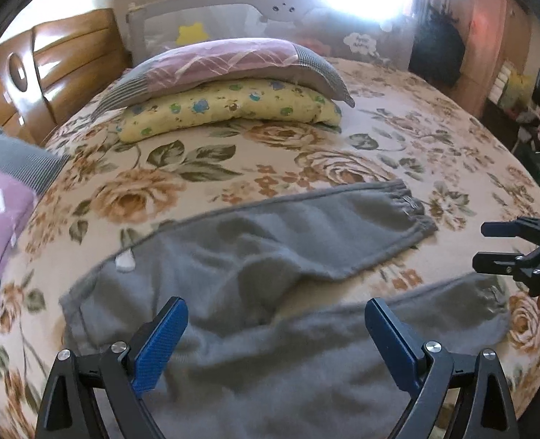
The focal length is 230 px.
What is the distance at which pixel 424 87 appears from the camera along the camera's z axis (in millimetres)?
924

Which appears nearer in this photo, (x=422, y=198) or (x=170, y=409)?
(x=170, y=409)

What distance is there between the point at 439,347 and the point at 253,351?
0.146 m

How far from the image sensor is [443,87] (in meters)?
1.473

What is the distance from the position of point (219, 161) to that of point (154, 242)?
7.11 inches

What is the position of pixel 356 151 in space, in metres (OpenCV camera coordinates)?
(0.167, -0.135, 0.407)

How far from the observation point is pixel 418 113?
606 mm

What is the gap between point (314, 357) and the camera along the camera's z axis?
172mm

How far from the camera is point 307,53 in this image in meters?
0.406

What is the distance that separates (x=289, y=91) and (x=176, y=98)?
0.234 metres

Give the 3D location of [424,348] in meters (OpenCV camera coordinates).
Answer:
(0.059, 0.048, 0.061)

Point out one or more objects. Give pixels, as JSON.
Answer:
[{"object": "bed rail", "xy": [212, 18]}]

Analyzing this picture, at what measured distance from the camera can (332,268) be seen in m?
0.246

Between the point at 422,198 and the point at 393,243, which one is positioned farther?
the point at 422,198

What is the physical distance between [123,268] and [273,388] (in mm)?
214

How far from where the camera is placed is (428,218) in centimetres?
29.2

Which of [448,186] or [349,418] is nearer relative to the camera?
[349,418]

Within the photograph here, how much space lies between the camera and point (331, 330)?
0.616 ft
